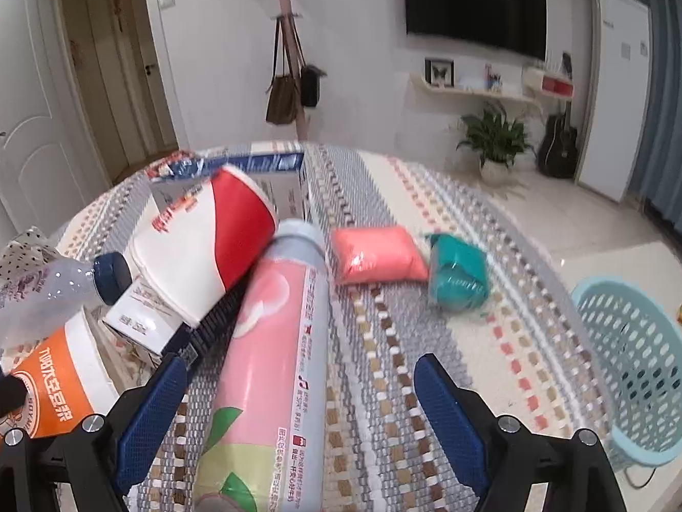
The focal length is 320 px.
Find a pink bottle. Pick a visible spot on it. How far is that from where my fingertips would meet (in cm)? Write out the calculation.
Where the fingertips would meet: pixel (306, 364), depth ≈ 12.9 cm
Pink bottle: pixel (272, 384), depth ≈ 11.4 cm
Forward = object depth - fingertip depth = 11.4 - 12.9 = -1.5 cm
Right of the fingertips ≈ -1.3 cm
Down from the fingertips ≈ 0.4 cm
Straight-line distance = √(forward² + right² + down²) = √((-1.5)² + (-1.3)² + 0.4²) = 2.0 cm
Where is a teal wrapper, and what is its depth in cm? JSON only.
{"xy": [456, 271], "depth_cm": 16.7}
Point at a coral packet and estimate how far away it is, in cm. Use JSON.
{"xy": [375, 253], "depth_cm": 19.5}
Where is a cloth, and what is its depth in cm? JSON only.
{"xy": [405, 405], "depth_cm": 14.7}
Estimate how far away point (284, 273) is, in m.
0.16
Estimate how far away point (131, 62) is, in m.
2.22
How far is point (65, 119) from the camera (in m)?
1.43
